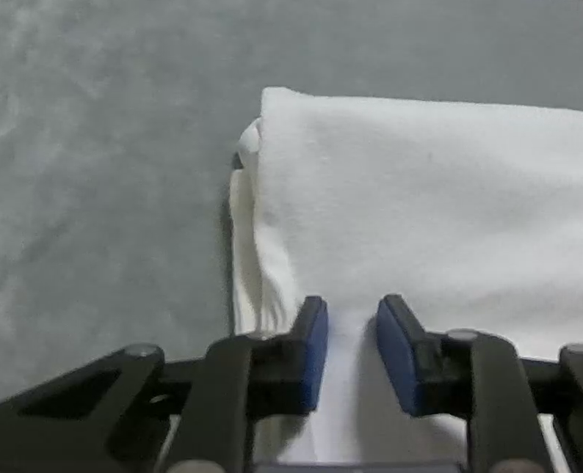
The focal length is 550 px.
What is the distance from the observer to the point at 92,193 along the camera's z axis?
0.634 feet

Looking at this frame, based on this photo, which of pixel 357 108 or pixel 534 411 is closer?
pixel 534 411

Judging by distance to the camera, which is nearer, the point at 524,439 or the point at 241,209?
the point at 524,439

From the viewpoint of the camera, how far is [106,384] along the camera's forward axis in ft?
0.287

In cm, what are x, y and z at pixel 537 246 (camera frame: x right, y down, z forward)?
(7.5, 0.4, 15.6)

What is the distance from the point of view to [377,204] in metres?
0.165

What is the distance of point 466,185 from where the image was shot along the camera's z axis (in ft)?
0.544

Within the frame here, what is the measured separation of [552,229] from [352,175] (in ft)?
0.216

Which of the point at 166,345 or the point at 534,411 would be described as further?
the point at 166,345

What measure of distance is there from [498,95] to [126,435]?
261mm

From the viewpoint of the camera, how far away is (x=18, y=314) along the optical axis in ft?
0.526

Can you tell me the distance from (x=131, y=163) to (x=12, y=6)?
0.137 m

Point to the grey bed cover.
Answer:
(88, 33)

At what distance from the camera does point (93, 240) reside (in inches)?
7.15

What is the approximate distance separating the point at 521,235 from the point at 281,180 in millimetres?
76

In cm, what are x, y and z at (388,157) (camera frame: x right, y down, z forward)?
(3.0, -2.5, 17.0)

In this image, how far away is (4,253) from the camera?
0.563ft

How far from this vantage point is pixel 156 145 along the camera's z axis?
212mm
